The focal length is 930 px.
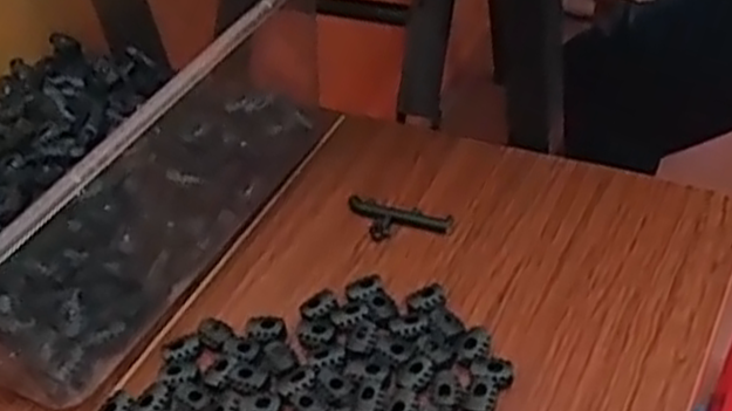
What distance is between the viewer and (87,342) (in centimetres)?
50.5

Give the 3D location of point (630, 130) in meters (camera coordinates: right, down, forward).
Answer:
(0.246, -0.070, 0.854)

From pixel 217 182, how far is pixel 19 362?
0.157 metres

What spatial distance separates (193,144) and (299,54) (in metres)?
0.140

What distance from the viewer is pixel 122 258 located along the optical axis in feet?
1.761

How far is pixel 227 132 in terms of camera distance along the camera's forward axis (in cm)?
61.1

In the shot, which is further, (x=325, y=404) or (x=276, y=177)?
(x=276, y=177)

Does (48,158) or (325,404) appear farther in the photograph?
(48,158)

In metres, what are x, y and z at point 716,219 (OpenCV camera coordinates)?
(0.204, 0.008, 0.532)

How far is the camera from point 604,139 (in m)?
0.874

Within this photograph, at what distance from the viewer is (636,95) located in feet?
2.652

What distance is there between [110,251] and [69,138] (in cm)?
8.6

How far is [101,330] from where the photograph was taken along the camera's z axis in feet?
1.659

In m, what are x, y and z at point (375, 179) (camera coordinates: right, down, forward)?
(0.006, -0.017, 0.606)

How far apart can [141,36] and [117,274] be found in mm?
261

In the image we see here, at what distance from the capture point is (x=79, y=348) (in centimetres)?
50.2

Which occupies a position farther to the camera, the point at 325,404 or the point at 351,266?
the point at 351,266

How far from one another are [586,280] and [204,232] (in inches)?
8.89

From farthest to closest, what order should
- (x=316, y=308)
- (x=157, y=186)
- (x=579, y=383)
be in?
(x=157, y=186)
(x=316, y=308)
(x=579, y=383)

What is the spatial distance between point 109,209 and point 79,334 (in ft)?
0.259

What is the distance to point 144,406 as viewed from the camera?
487 millimetres

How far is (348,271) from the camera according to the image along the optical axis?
0.547 metres

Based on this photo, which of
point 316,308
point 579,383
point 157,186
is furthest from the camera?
point 157,186
